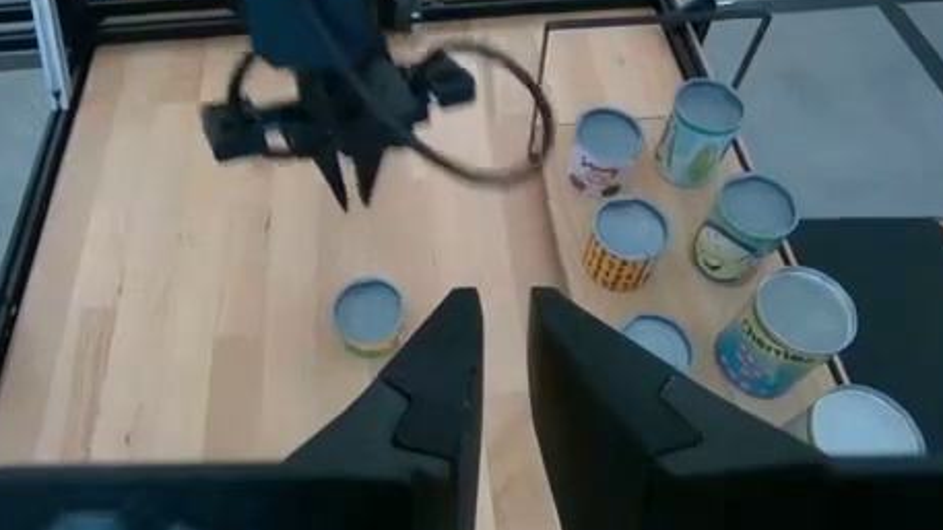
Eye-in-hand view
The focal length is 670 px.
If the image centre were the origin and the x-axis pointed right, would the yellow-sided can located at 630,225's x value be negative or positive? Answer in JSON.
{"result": "positive"}
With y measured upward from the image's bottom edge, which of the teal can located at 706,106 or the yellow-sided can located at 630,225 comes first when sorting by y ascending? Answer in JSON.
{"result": "the yellow-sided can"}
